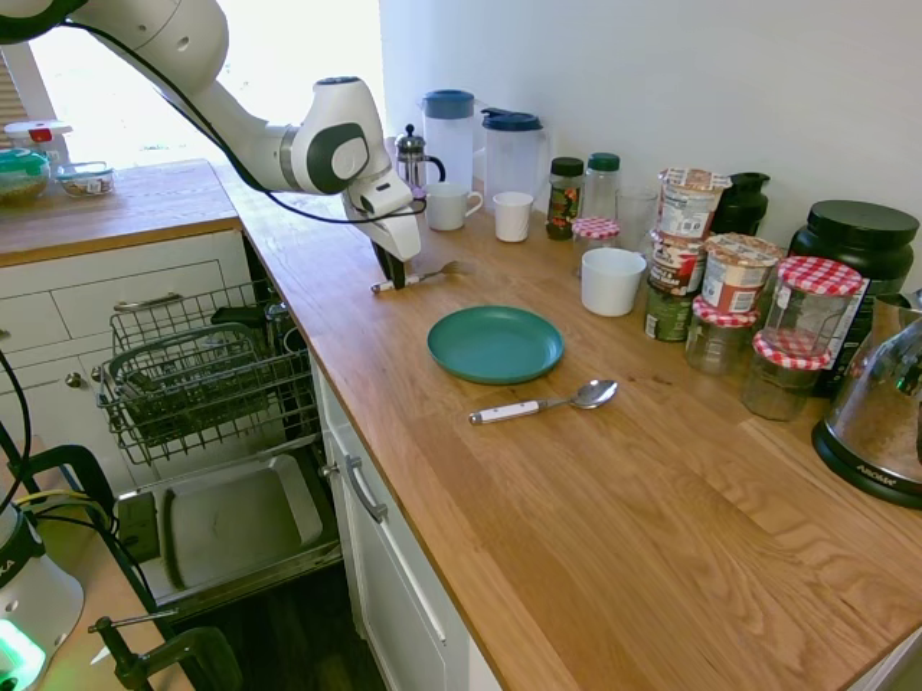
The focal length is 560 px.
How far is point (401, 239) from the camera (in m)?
0.827
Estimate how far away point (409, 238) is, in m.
0.834
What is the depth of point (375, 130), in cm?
78.8
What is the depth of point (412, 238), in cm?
83.7
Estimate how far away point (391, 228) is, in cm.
81.4
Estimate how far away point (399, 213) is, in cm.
82.0
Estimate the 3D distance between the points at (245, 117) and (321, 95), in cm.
10.5
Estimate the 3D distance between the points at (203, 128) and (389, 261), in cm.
32.9
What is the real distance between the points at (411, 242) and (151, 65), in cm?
39.2
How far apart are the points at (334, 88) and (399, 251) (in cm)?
23.2
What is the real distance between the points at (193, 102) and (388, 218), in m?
0.279
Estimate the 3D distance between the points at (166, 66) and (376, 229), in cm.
38.1
